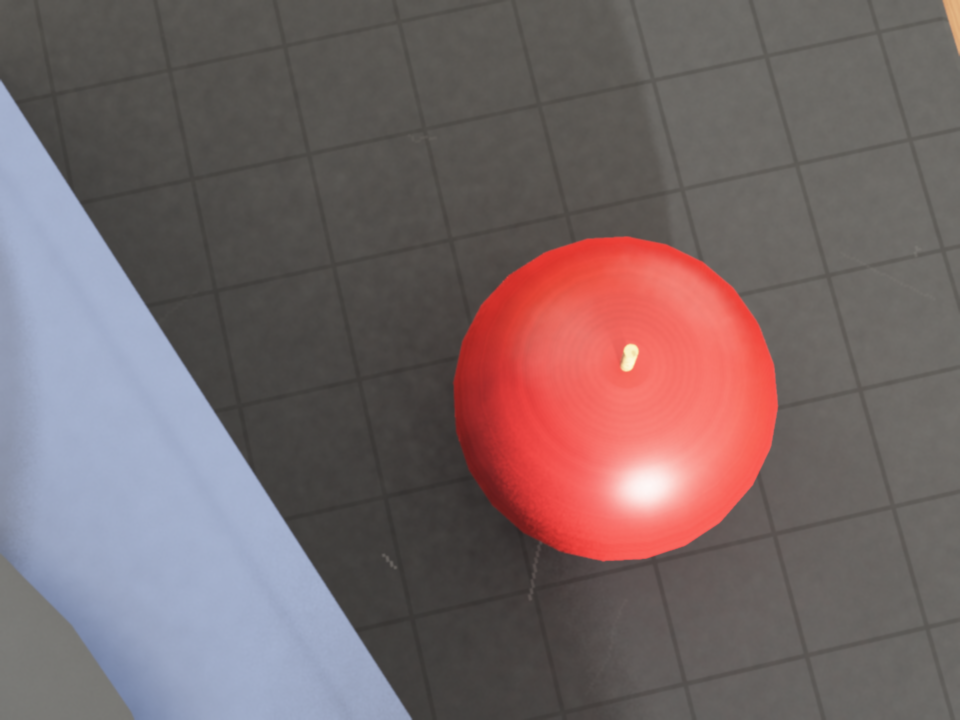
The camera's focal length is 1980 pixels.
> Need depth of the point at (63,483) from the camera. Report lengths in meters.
0.260
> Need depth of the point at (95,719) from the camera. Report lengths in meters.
0.233
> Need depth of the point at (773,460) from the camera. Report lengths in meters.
0.416
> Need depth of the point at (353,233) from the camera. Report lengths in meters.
0.427
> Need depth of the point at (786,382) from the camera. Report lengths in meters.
0.420
